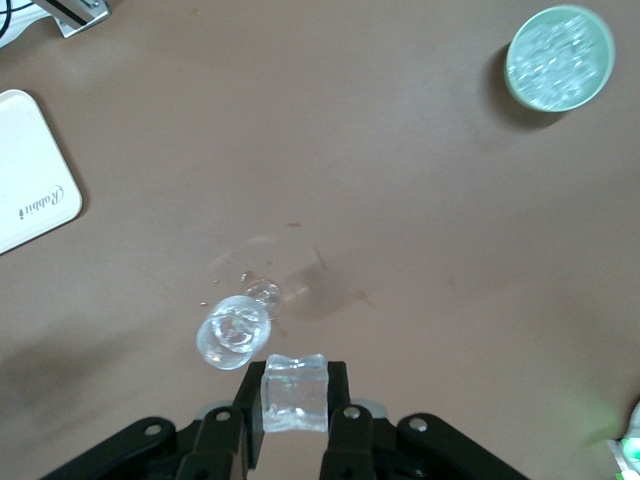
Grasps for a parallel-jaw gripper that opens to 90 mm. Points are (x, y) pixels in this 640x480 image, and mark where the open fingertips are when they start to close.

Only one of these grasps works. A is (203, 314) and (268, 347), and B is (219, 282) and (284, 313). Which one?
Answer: A

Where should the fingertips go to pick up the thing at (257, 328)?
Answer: [[196, 331], [265, 351]]

